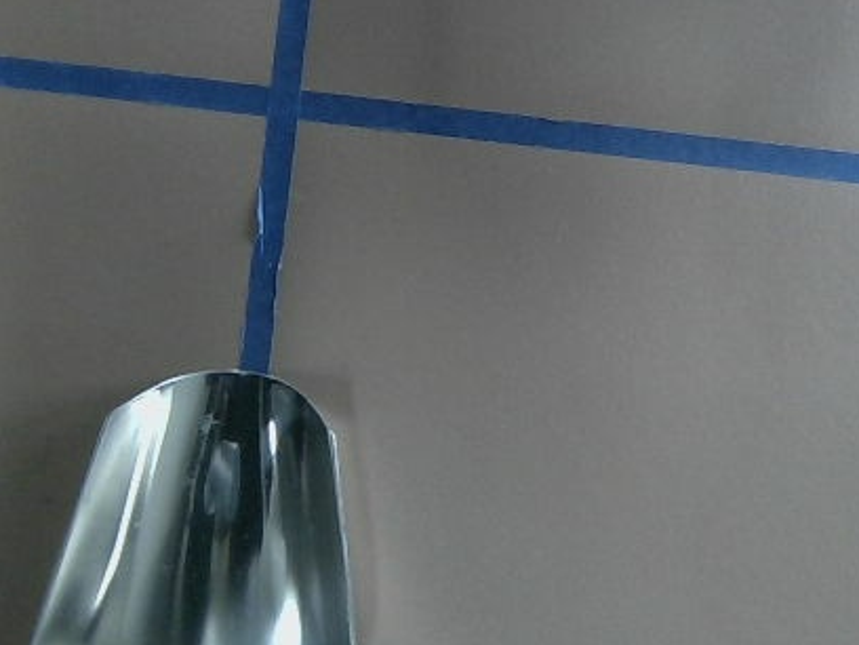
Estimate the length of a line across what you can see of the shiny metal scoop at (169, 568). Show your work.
Actual size ≈ 8.6 cm
Edge pixels: (57, 568), (346, 568)
Size in the image = 346 - 57 = 289 px
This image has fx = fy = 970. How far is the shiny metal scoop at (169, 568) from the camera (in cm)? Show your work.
Depth = focal length × actual size / size in the image = 970 × 8.6 / 289 = 28.9 cm
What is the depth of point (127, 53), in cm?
31.9
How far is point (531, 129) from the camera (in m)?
0.325
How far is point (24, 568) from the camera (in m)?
0.318
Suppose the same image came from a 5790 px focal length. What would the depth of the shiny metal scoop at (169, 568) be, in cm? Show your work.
Depth = focal length × actual size / size in the image = 5790 × 8.6 / 289 = 172.3 cm
